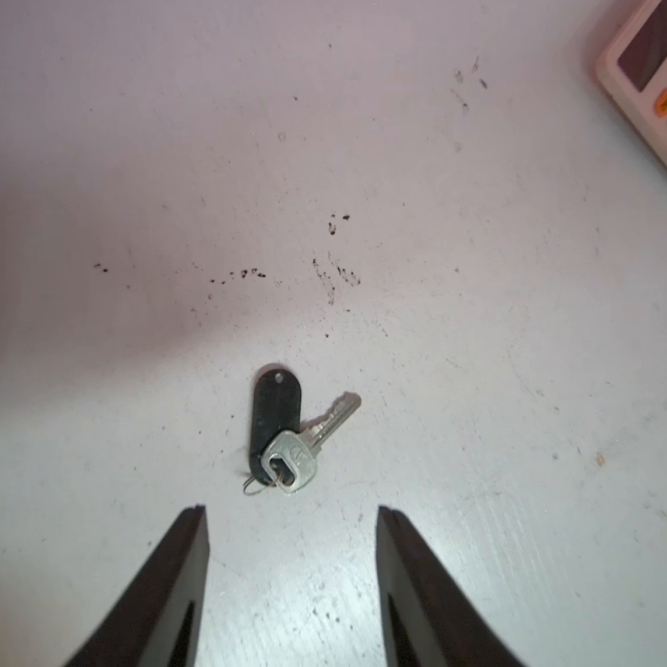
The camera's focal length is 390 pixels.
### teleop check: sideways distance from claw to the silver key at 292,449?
Taken left-right from the claw, the silver key at 292,449 is located 2 millimetres right.

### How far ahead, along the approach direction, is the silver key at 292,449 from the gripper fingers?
Counting only the direction the gripper points, the silver key at 292,449 is ahead of the jaw tips by 70 millimetres.

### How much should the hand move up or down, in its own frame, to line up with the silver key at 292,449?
The up/down move of the end effector in its own frame that lines it up with the silver key at 292,449 is 45 millimetres down.

